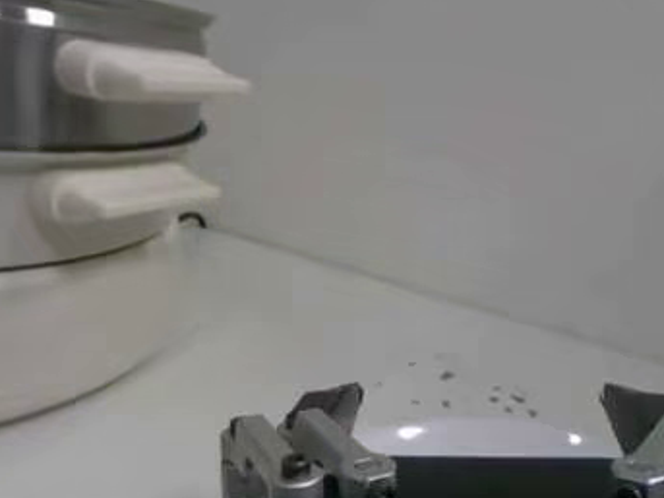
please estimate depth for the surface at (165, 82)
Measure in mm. It's roughly 300 mm from the lens.
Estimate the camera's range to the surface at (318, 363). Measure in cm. It's roughly 46.8 cm from the lens.
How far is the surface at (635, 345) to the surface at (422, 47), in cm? Around 33.9 cm.
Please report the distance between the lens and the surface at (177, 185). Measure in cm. Looks like 35.7 cm.
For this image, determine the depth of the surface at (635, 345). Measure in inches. I'd estimate 21.5 in.
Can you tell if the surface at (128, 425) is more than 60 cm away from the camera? No
